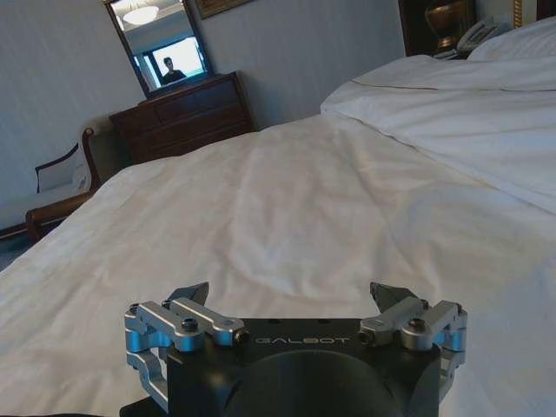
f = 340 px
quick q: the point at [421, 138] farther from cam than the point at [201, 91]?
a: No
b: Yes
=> a
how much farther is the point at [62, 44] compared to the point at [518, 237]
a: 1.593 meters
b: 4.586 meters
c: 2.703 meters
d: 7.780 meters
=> c
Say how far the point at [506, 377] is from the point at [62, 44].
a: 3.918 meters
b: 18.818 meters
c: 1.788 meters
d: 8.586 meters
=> a
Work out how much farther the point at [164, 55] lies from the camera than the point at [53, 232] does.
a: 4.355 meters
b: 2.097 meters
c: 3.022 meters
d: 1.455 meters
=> b
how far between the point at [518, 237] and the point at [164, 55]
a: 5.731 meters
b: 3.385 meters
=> b
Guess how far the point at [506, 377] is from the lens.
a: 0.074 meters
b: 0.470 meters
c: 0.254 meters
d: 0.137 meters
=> c
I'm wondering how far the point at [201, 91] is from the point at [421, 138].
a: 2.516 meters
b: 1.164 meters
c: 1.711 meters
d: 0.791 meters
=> a
